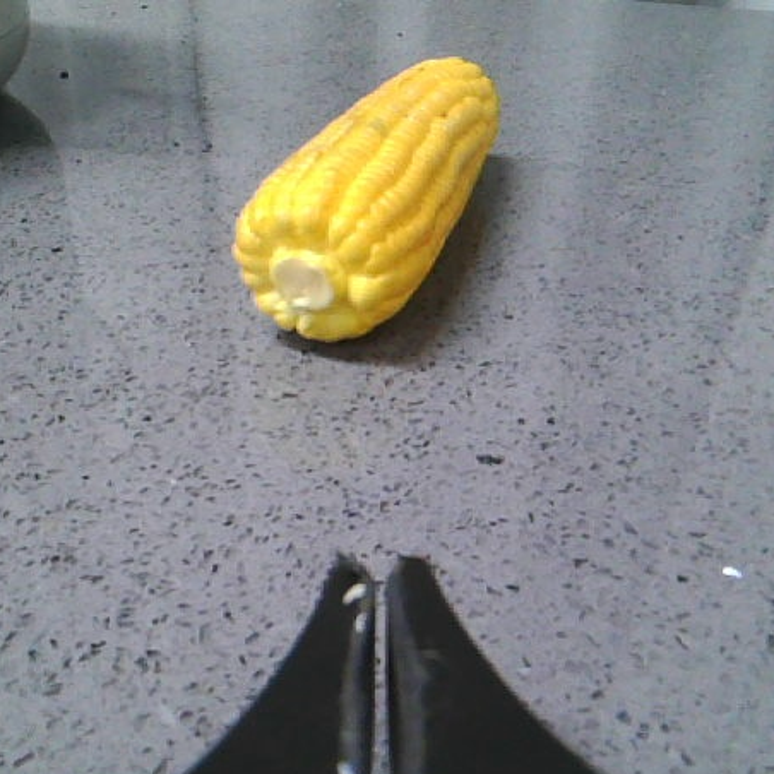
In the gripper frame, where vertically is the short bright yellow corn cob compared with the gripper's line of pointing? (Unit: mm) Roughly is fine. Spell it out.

Up: thirty-five millimetres.

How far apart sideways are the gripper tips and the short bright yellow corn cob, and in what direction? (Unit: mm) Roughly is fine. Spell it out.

Left: seven millimetres.

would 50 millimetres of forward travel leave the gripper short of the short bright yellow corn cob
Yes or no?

Yes.

